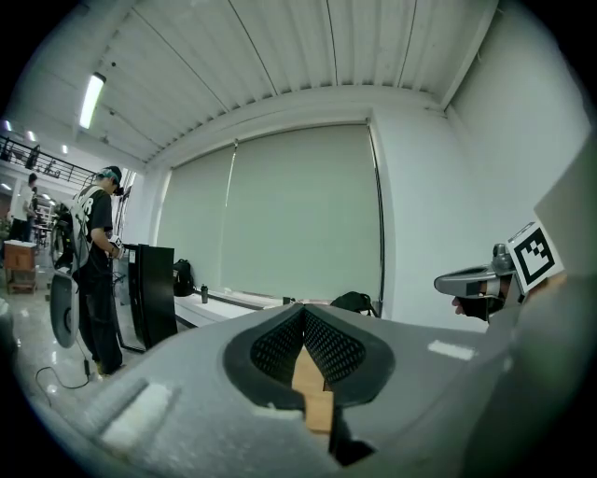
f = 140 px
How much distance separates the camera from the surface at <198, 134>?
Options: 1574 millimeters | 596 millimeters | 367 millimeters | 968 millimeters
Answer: 1574 millimeters
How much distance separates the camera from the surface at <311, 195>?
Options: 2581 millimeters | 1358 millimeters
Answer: 1358 millimeters
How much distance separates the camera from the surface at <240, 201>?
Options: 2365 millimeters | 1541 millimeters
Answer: 1541 millimeters
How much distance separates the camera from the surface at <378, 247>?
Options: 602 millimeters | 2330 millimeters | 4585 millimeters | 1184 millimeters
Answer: 1184 millimeters
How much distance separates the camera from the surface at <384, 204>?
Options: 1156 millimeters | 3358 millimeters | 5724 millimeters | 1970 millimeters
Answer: 1156 millimeters
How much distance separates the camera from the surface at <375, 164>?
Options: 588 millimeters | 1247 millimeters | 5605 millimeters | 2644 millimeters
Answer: 1247 millimeters
